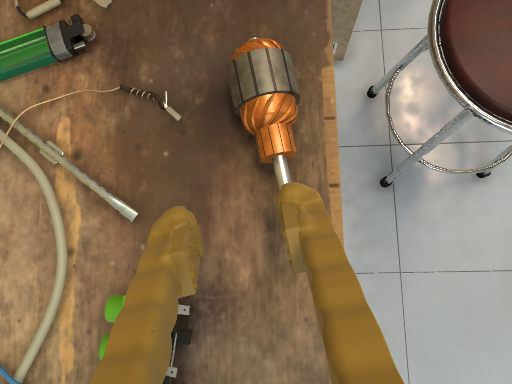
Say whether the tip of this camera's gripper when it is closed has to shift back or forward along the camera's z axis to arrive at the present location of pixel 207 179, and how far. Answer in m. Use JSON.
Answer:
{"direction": "forward", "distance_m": 0.068}

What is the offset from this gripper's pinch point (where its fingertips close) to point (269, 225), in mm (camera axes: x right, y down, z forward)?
(15, 6, 62)

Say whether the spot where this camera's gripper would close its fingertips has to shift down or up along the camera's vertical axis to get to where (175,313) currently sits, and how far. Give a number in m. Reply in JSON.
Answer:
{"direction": "down", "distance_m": 0.024}

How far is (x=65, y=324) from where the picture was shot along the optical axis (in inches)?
9.12

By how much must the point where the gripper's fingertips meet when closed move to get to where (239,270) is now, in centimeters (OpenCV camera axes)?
(-0.2, 3.2, 5.8)

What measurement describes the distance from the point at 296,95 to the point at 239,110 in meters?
0.033

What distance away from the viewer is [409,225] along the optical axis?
0.915 metres

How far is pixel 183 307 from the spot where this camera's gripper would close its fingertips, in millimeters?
76

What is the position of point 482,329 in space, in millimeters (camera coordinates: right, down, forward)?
(498, 302, 870)

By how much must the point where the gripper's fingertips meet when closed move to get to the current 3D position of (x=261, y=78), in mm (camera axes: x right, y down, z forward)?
(10, -74, 36)

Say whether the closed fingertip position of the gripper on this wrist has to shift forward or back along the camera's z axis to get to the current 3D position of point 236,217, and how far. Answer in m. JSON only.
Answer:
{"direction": "forward", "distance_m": 0.063}

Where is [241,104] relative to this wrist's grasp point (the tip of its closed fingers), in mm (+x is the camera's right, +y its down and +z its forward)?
(-1, -62, 44)

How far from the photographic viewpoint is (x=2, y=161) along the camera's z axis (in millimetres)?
250

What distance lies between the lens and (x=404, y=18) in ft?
3.280

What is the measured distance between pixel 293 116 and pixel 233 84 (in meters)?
0.038

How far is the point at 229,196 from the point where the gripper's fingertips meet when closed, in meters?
0.067

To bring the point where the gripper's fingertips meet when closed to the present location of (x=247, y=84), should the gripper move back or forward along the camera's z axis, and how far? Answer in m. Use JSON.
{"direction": "forward", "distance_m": 0.039}

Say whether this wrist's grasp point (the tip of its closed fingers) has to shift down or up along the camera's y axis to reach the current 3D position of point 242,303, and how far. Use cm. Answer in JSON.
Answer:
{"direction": "down", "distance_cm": 5.0}

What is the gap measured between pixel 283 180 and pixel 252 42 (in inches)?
3.08

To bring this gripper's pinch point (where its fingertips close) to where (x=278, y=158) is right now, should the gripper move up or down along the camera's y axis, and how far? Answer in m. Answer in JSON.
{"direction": "up", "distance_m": 0.032}
